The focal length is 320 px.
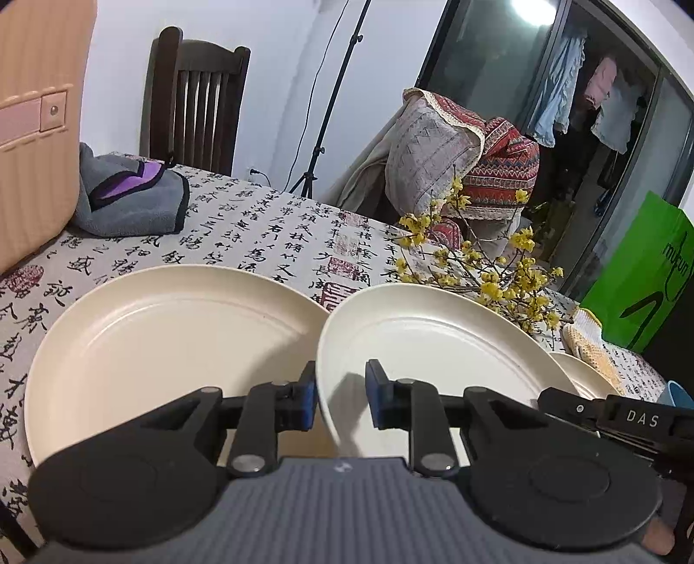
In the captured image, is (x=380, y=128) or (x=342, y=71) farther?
(x=380, y=128)

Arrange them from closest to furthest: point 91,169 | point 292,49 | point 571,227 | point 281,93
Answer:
point 91,169, point 292,49, point 281,93, point 571,227

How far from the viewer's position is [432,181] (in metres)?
0.727

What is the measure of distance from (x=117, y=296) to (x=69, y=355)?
5.3 centimetres

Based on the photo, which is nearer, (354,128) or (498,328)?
(498,328)

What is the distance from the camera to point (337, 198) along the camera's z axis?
1081 millimetres

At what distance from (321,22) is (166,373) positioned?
1650 millimetres

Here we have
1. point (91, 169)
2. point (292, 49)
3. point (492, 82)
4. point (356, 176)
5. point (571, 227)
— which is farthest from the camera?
point (571, 227)

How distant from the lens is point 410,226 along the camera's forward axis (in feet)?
1.406

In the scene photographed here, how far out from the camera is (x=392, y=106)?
56.69 inches

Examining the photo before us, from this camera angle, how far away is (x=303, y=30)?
3.690 feet

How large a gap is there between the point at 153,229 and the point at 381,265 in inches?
9.61

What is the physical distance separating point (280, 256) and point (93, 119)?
408 mm

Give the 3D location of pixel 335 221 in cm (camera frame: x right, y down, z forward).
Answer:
(-1.2, -8.9, 42.3)

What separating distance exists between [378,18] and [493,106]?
82.8 centimetres

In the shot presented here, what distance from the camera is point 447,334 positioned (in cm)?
22.6

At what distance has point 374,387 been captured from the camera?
0.368 feet

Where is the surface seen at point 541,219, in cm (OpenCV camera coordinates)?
(239.2, -83.8, 335.8)

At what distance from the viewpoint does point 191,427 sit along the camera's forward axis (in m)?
0.068

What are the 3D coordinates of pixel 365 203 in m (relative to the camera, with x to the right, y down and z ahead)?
(0.067, -0.273, 1.017)

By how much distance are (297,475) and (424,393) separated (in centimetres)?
5.1

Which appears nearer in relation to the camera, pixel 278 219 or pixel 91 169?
pixel 91 169

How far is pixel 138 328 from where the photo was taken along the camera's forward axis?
0.174 meters
